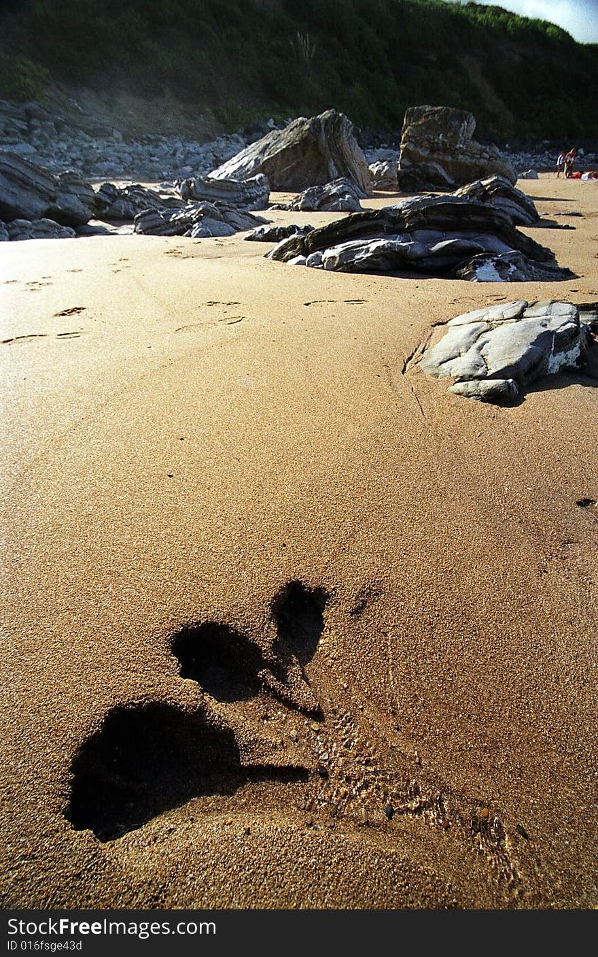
1. Tell me whether the spot at x=507, y=603 is closer to the camera than the large gray rock near x=425, y=242.
Yes
2. Tell me whether the spot at x=178, y=441 is closer to the camera than the spot at x=264, y=615.
No
3. The spot at x=505, y=545: less than 4 feet from camera?
No
4. From the large gray rock near x=425, y=242, how far is the spot at x=178, y=441 (feet)?
About 11.5 feet.
